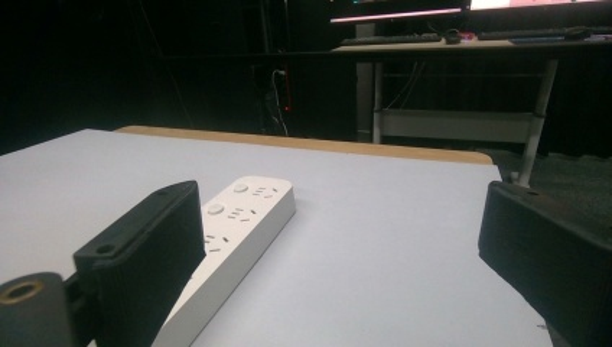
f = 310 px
Along the camera's viewing axis, the point at 44,127 is 107.7 centimeters out.
Of the point at 38,41 and the point at 403,206, the camera is closer to the point at 403,206.
Looking through the camera, the point at 313,323 is about 21.2 centimeters away.
